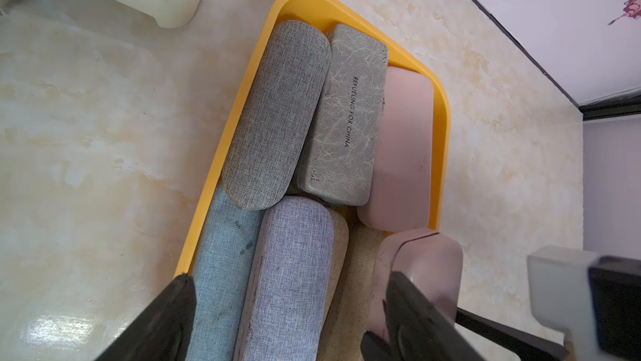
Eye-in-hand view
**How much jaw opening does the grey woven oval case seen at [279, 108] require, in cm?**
5.4 cm

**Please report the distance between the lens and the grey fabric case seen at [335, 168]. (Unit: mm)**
235 mm

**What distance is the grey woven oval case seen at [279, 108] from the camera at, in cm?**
21.5 cm

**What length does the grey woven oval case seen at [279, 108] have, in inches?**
6.2 in

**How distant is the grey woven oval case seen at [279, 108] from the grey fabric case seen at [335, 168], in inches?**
2.8 in

